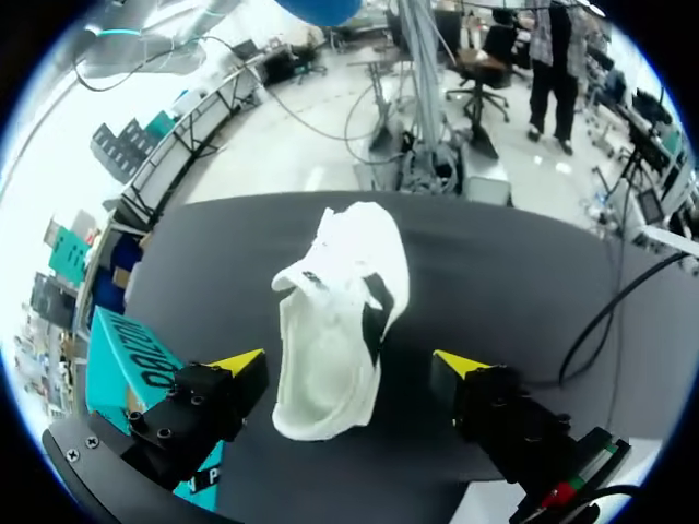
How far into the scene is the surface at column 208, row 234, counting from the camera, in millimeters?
Close to 459 mm.
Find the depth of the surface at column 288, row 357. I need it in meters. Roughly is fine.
I'd say 0.21 m.
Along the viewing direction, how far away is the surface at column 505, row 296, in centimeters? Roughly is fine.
Looks like 25 cm.
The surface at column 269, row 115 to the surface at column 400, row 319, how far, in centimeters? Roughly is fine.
~321 cm
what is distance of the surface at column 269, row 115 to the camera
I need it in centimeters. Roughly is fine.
Roughly 244 cm.
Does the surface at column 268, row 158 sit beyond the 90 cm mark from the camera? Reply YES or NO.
YES
